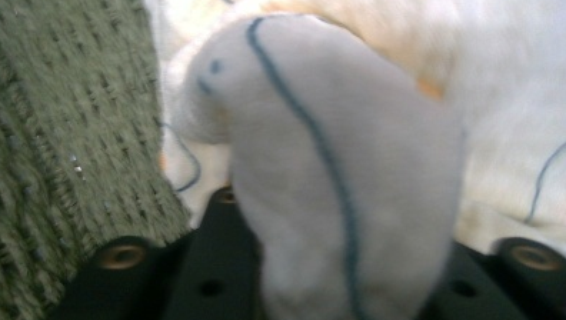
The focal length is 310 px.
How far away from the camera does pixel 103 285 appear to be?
56mm

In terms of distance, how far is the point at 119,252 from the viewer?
0.211 ft

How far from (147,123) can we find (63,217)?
5.8cm

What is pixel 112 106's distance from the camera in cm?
12.1

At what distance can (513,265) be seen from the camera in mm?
63

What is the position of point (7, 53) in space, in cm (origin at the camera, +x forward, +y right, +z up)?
(12.4, -11.3, 4.4)

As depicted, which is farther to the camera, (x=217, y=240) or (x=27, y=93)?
(x=27, y=93)

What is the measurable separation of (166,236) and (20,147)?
7.0cm

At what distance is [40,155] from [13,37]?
4.8cm

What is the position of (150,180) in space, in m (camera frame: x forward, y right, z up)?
(0.124, -0.053, -0.008)

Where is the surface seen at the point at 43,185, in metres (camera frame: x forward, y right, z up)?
(0.127, -0.100, -0.010)

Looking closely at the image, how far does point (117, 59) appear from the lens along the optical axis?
0.383 feet

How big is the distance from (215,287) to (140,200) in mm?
84

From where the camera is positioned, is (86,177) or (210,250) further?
(86,177)

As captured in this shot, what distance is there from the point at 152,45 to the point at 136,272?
81 millimetres

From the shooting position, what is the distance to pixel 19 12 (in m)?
0.119

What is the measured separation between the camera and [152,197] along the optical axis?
0.126 meters

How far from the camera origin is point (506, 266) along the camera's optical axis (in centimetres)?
6.4

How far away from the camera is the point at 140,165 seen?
12.4 centimetres

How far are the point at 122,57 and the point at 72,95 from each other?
0.028m
